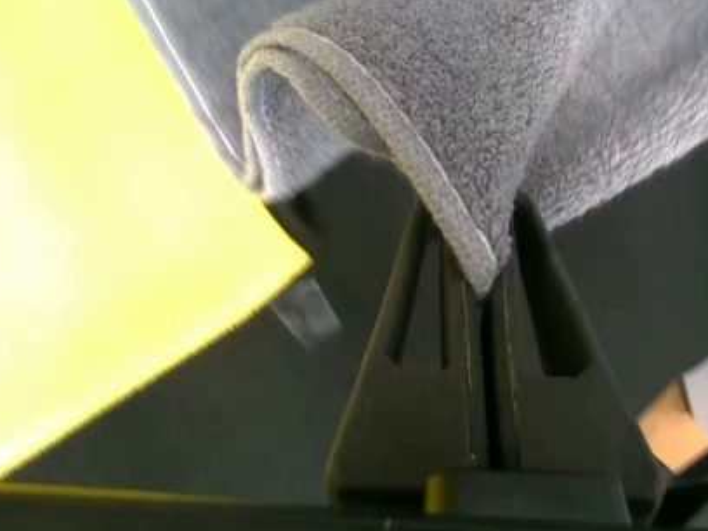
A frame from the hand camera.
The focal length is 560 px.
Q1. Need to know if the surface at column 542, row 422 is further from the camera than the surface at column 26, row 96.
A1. nope

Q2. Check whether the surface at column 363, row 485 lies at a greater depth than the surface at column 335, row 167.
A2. nope

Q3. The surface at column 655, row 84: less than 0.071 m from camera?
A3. nope

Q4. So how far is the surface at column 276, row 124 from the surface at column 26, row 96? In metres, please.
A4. 0.075

